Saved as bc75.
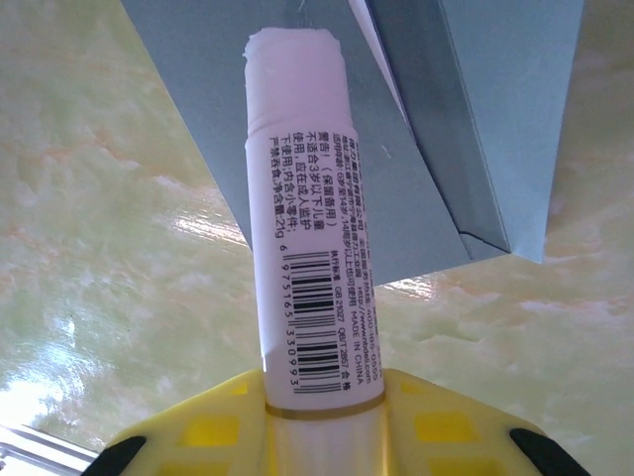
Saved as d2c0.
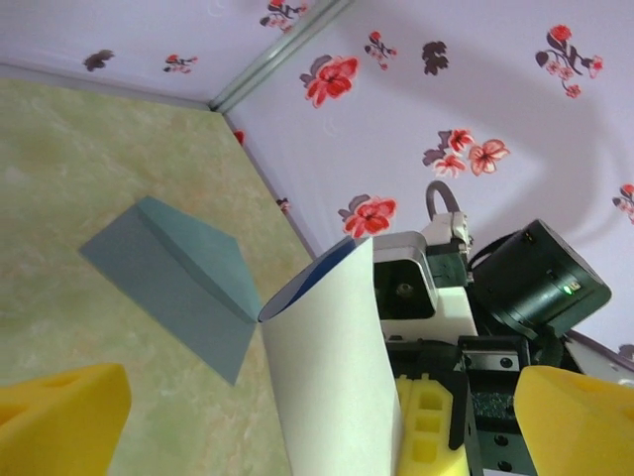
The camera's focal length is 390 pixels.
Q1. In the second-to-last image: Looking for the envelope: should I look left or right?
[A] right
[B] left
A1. A

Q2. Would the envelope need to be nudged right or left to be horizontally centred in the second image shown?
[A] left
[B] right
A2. B

